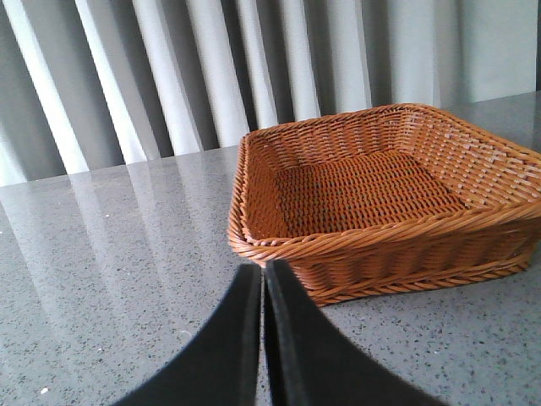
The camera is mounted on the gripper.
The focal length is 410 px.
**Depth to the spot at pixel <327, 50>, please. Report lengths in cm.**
Approximately 73.8 centimeters.

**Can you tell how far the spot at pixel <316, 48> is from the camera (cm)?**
I'd say 74.6 centimeters.

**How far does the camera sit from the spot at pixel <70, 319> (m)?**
The spot at pixel <70, 319> sits about 0.344 meters away.

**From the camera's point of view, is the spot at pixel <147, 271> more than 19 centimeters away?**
Yes

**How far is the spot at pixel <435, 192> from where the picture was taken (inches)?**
16.3 inches from the camera.

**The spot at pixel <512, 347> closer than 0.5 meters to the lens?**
Yes

